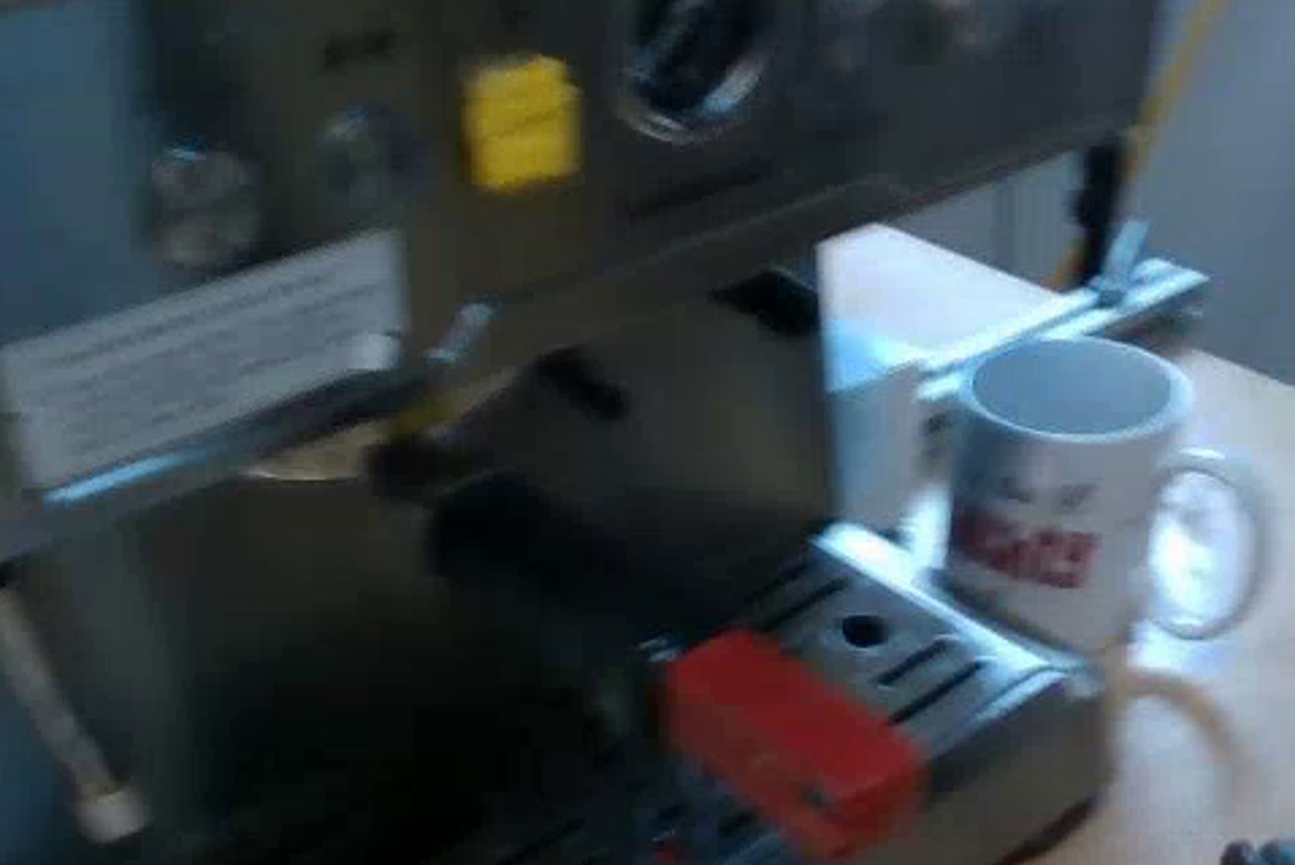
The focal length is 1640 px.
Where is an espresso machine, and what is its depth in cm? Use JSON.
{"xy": [429, 250], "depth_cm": 29.9}
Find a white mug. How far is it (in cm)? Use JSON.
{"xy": [1063, 481], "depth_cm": 56.3}
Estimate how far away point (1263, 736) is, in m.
0.572
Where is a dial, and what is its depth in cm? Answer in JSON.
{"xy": [686, 33], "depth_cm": 32.2}
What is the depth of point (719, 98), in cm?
33.3
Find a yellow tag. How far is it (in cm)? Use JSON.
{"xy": [521, 120], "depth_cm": 29.9}
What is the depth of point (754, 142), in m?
0.344
